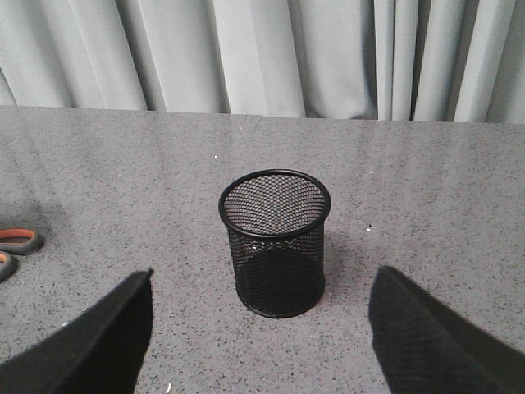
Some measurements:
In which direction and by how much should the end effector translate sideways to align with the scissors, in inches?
left 10.5

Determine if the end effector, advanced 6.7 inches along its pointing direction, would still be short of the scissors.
Yes.

